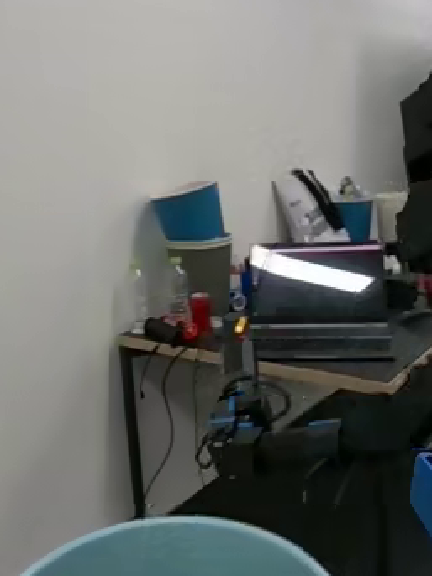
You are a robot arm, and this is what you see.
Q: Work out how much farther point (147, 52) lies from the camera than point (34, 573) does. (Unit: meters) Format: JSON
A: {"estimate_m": 1.54}
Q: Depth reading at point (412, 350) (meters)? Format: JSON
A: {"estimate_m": 1.61}
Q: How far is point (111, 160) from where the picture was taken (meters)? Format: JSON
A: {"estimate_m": 1.79}
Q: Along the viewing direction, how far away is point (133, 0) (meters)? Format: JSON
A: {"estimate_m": 1.81}
